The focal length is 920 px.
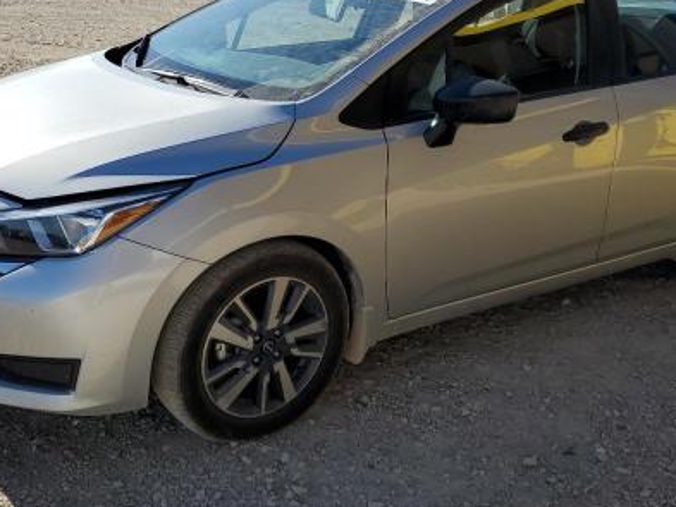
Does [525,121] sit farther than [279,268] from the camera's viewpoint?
Yes

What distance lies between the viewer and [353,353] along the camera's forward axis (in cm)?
354

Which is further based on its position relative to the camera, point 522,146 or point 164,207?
point 522,146

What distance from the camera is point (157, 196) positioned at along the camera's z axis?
2.85 m

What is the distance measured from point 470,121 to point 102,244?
1364mm

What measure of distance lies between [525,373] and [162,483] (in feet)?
5.29

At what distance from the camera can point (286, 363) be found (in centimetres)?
329

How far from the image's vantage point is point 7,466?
3.08m

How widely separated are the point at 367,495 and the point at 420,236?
0.96 meters

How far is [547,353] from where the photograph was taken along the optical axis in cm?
408

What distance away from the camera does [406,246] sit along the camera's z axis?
343 centimetres

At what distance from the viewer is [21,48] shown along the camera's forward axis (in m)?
11.0

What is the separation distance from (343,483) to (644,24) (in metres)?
2.53

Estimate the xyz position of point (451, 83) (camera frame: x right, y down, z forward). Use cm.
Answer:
(42, -64, 341)

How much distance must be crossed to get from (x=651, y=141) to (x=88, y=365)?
2643 mm

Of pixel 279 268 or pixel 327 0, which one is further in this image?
pixel 327 0

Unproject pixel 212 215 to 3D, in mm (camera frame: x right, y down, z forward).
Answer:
(-394, -119, 2897)

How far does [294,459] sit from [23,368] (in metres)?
0.96

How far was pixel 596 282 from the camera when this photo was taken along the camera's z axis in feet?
16.0

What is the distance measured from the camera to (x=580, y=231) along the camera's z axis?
4.01 m

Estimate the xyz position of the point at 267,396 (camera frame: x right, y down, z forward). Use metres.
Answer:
(-0.25, 0.50, 3.30)
